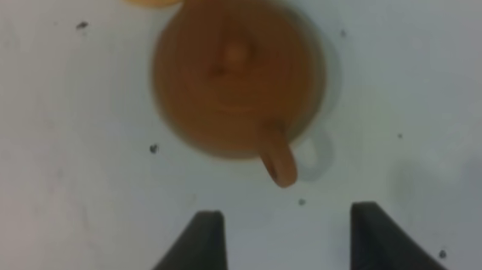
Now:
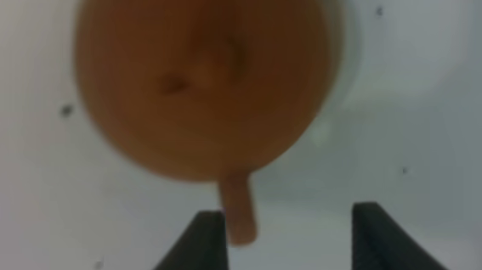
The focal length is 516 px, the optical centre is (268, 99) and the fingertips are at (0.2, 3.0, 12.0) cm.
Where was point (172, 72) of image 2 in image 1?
[214, 65]
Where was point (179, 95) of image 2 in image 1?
[221, 78]
